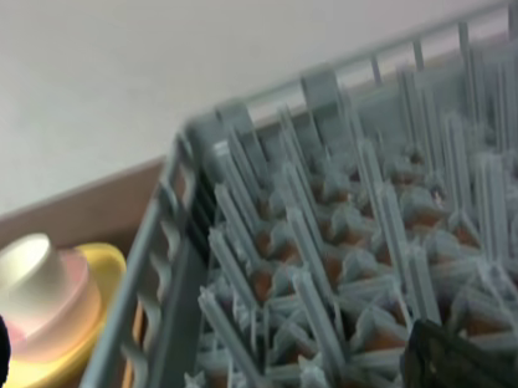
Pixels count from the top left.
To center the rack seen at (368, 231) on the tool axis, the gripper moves 13 centimeters to the right and 9 centimeters down.
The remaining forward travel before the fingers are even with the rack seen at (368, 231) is 22 centimeters.
